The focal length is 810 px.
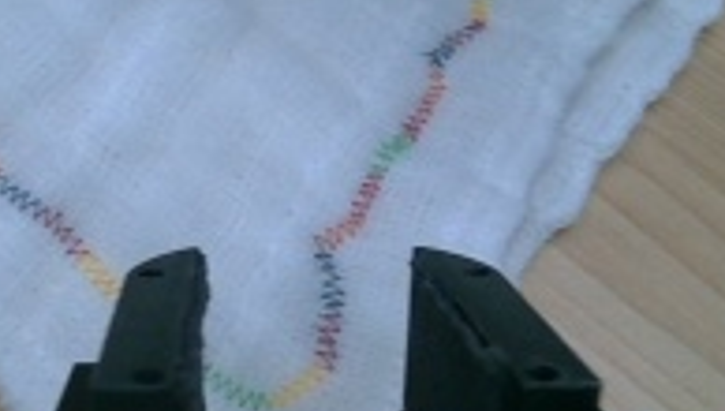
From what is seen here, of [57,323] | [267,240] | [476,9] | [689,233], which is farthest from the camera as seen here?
[476,9]

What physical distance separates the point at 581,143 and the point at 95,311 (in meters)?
0.120

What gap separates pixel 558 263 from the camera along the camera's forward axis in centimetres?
18.3

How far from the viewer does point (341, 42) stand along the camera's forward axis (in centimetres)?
20.1

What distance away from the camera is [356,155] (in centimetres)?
18.6

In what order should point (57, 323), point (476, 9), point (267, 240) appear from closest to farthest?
1. point (57, 323)
2. point (267, 240)
3. point (476, 9)

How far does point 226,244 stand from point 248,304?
1.4 cm

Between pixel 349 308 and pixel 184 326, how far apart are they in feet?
0.280

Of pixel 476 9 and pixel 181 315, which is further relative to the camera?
pixel 476 9

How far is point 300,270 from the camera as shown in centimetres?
16.7

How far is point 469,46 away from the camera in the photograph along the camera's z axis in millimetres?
212

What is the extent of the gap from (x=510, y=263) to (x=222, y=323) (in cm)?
6.4

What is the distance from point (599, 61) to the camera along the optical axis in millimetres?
219

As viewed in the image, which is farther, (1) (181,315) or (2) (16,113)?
(2) (16,113)

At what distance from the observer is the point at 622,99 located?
0.700ft

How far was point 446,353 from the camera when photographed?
0.291 ft

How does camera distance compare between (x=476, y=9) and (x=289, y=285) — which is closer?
(x=289, y=285)

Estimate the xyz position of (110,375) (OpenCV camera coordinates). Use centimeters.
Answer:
(-2.3, 1.6, 7.1)

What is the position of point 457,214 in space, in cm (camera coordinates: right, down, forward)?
(2.0, 0.2, 18.3)

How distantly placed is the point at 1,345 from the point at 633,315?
129 millimetres

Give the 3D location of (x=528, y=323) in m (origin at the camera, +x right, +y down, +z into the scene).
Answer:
(0.016, 0.012, 0.085)

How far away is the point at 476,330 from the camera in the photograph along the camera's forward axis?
8.4cm

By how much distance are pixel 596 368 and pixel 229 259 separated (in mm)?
77
